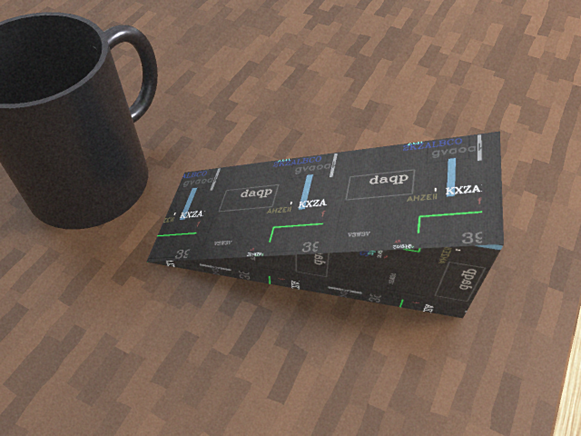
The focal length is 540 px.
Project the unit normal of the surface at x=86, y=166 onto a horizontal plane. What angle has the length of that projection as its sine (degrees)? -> 90°
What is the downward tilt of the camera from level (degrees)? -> 53°
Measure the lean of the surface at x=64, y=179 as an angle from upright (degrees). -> 0°
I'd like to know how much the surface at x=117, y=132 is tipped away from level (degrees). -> 90°
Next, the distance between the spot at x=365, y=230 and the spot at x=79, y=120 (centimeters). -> 16 cm
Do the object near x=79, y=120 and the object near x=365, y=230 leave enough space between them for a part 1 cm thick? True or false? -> true
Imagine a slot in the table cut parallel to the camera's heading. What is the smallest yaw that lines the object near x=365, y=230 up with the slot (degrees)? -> 78°
